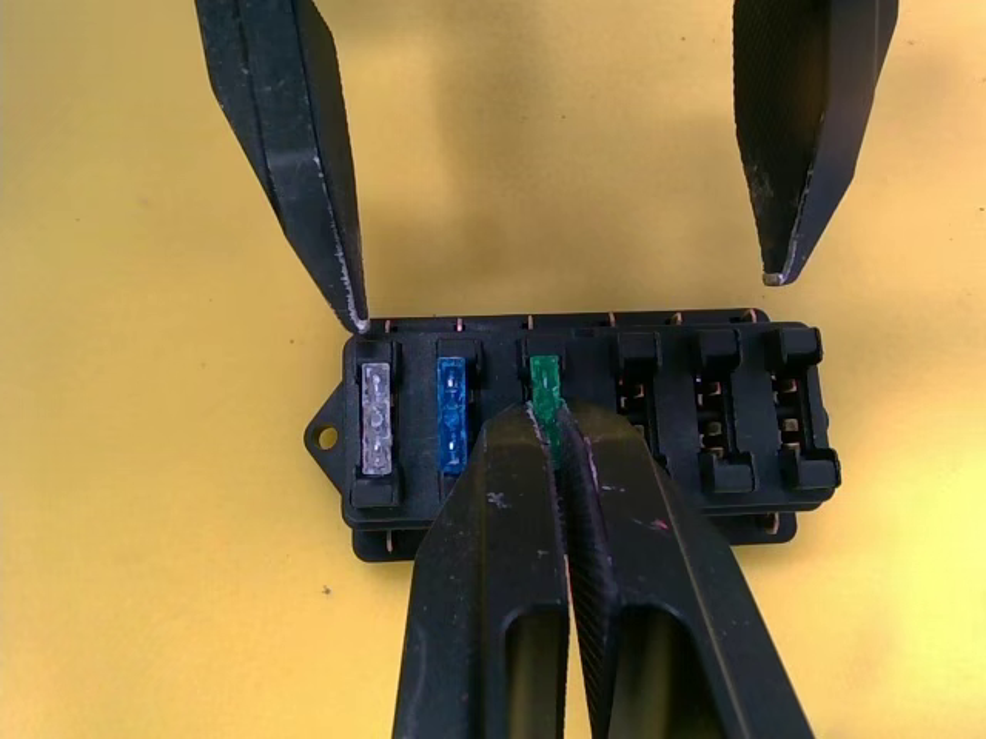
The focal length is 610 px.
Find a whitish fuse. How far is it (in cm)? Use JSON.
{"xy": [376, 422], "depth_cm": 10.3}
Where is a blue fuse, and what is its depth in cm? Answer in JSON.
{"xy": [452, 416], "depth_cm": 10.4}
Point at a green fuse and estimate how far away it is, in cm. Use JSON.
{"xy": [543, 382], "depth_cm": 10.7}
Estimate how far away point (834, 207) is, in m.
0.10
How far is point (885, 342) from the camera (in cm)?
13.3
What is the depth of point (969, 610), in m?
0.12
